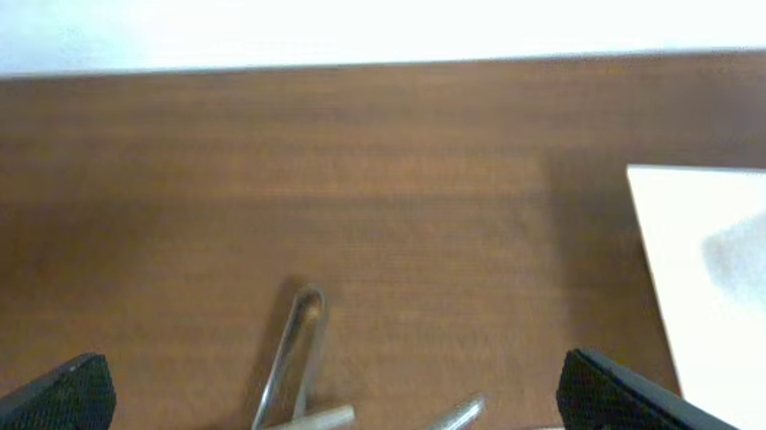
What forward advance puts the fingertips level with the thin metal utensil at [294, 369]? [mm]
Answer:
Around 168 mm
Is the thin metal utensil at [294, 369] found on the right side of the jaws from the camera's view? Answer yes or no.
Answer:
No
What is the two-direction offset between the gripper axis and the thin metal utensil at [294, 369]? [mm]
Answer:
30 mm to the left, 164 mm down
